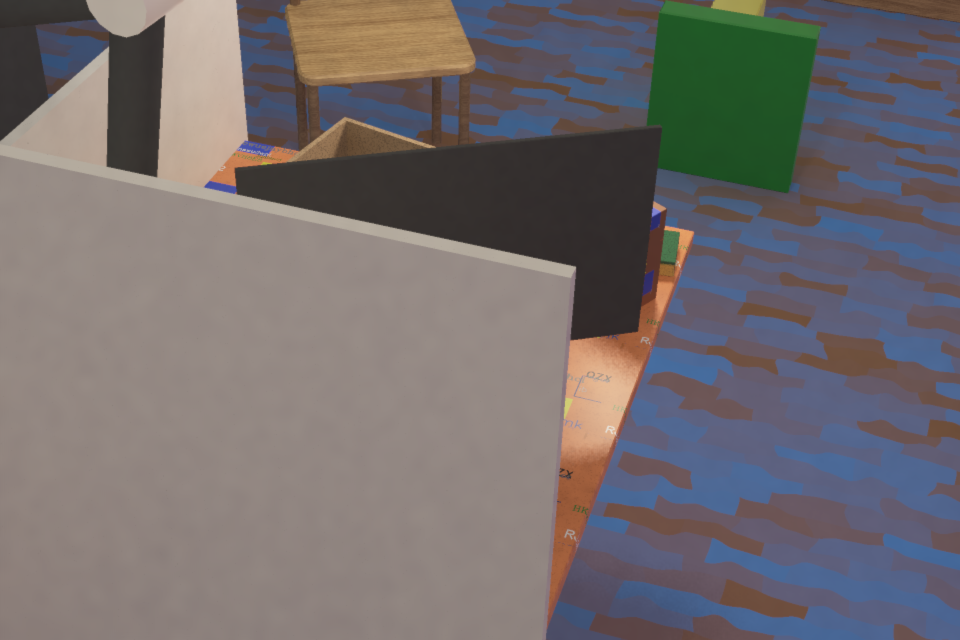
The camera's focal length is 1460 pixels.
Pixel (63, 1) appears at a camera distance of 6.0 ft.
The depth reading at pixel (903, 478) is 10.3 ft.
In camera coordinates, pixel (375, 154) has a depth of 6.2 ft.
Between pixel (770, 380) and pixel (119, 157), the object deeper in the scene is pixel (770, 380).
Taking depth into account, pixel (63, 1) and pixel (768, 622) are 5.8 ft apart.
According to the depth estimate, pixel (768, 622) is 9.3 ft from the camera.
